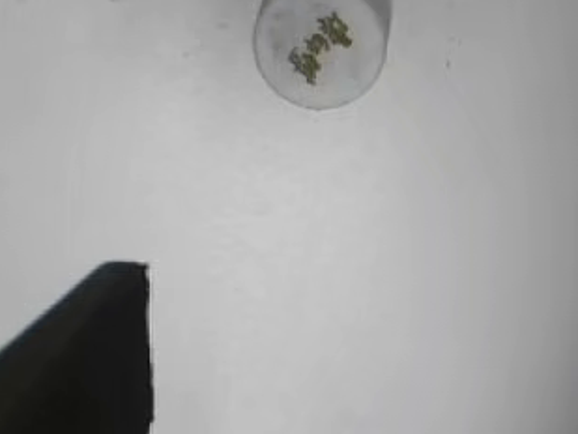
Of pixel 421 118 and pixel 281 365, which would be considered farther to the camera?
pixel 281 365

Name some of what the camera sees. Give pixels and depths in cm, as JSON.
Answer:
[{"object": "cap", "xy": [322, 42], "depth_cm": 19.2}]

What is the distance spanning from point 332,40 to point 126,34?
49 mm

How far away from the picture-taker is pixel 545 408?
23.9cm

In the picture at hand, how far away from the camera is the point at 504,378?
0.776ft

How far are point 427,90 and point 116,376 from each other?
0.396 feet

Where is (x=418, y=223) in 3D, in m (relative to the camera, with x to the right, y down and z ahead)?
(0.031, 0.002, 0.221)

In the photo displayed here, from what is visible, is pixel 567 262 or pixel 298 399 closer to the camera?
pixel 567 262

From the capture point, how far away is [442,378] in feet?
0.781

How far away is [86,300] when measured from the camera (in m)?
0.108

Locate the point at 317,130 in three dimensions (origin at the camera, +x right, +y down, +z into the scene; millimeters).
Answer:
(6, -20, 214)

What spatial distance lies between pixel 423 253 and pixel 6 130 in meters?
0.102

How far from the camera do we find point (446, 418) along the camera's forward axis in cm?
24.2

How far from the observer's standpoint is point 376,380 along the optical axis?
240 millimetres

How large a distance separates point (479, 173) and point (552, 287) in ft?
0.118

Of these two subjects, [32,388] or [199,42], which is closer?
[32,388]

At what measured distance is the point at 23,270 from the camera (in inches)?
9.29

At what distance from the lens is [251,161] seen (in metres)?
0.219
